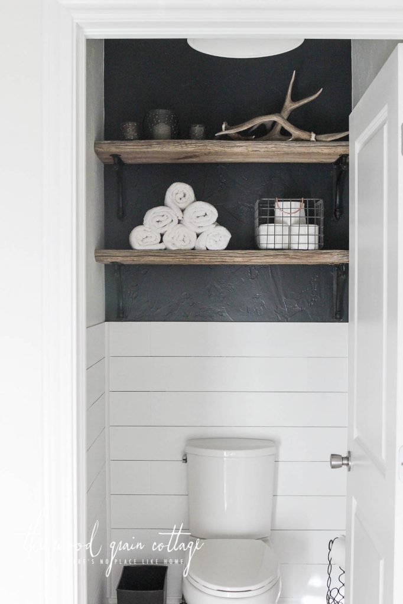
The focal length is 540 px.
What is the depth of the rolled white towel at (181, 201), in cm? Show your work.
Edge pixels: (189, 185), (171, 208)
Actual size ≈ 11.2 cm
Size in pixels = sqrt((189 - 171)^2 + (208 - 185)^2) = 29 px
Depth = focal length * actual size / size in pixels = 540 * 11.2 / 29 = 208.6 cm
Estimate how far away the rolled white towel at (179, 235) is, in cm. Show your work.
Edge pixels: (162, 237), (197, 237)
Actual size ≈ 12.7 cm
Size in pixels = 197 - 162 = 35 px
Depth = focal length * actual size / size in pixels = 540 * 12.7 / 35 = 195.9 cm
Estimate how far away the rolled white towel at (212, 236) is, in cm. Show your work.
Edge pixels: (197, 238), (230, 238)
Actual size ≈ 12.4 cm
Size in pixels = 230 - 197 = 33 px
Depth = focal length * actual size / size in pixels = 540 * 12.4 / 33 = 202.9 cm
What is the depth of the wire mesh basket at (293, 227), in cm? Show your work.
Edge pixels: (254, 224), (323, 224)
Actual size ≈ 25.8 cm
Size in pixels = 323 - 254 = 69 px
Depth = focal length * actual size / size in pixels = 540 * 25.8 / 69 = 201.9 cm
